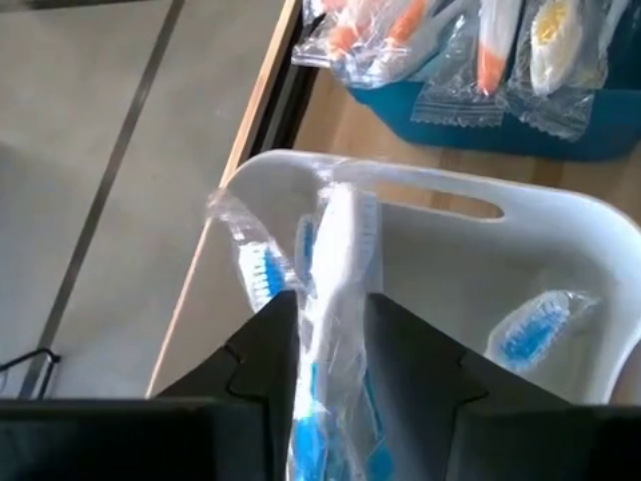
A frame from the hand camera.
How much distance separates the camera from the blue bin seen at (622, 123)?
Maybe 14.8 cm.
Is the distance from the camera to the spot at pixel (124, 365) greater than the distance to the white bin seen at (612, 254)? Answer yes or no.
Yes
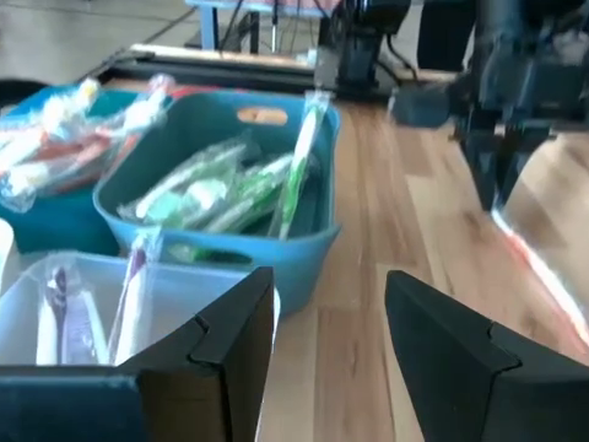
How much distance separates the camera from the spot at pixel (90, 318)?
Maybe 20.2 cm.
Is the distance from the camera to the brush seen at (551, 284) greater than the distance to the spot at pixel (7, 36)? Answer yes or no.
No
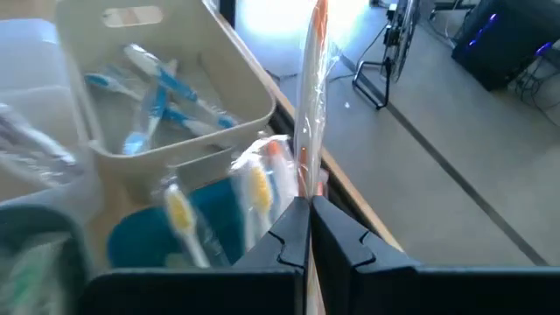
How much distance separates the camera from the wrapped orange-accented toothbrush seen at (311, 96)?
Maybe 12.5 cm.
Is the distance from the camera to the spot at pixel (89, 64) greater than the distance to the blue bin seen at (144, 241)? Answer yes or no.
Yes
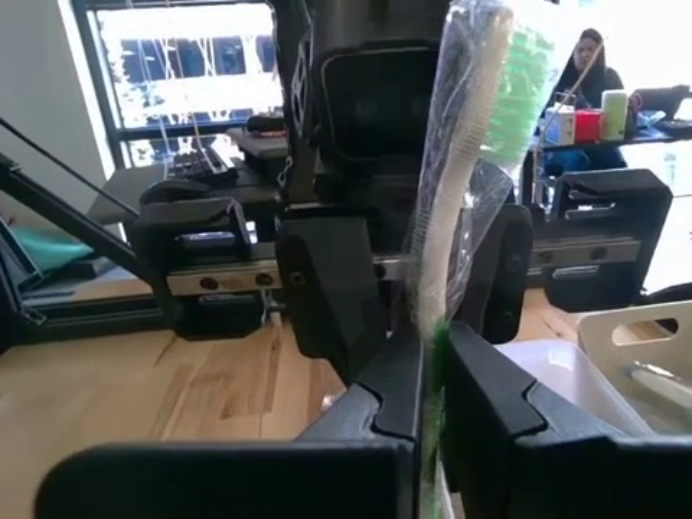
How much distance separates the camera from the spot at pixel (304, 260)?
Maybe 14.8 cm.
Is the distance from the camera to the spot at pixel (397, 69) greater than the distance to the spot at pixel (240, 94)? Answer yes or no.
No
